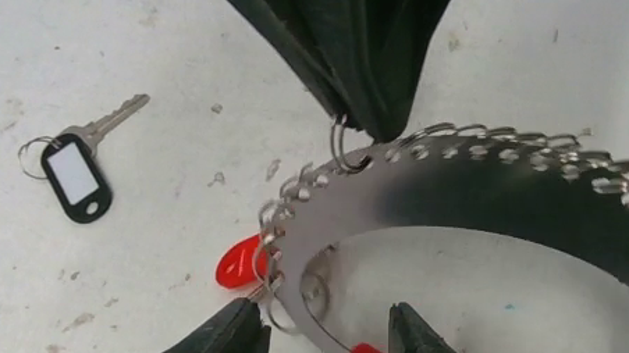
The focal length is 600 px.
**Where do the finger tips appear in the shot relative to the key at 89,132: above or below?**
Below.

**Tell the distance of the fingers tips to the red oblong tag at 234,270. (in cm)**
9 cm.

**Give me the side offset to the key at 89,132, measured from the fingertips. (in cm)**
11 cm left.

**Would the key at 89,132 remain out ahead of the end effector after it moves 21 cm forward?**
No.

